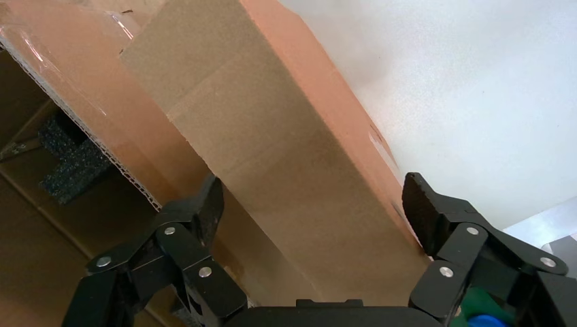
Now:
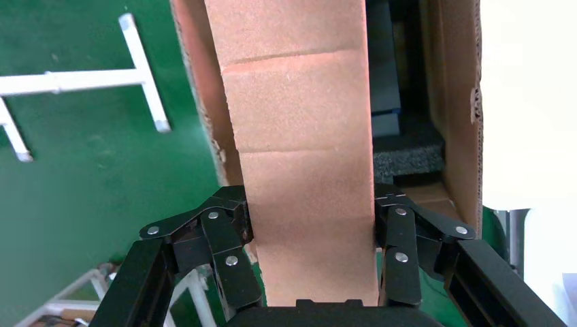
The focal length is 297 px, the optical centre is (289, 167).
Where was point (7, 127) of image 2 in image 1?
out of view
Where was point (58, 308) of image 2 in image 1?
out of view
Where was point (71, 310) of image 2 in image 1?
out of view
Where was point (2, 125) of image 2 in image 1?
out of view
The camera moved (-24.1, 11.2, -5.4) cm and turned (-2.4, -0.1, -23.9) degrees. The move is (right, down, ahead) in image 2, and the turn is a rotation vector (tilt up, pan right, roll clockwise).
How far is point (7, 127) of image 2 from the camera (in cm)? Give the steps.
Match in image 1: out of view, so can't triangulate
Depth ~ 180.6 cm
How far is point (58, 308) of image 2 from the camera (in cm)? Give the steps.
Match in image 1: out of view, so can't triangulate
Depth ~ 145.8 cm
